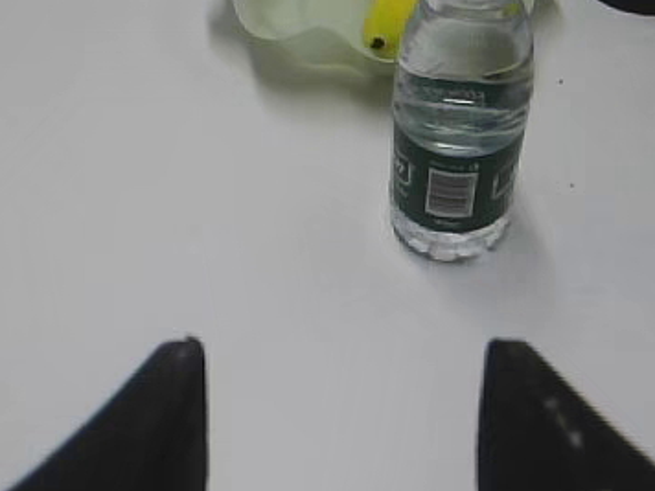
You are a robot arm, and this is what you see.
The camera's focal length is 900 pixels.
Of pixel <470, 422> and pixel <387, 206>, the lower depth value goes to pixel <470, 422>.
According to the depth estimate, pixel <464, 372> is 40 centimeters from the camera.
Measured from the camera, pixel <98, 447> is 9 centimeters away.
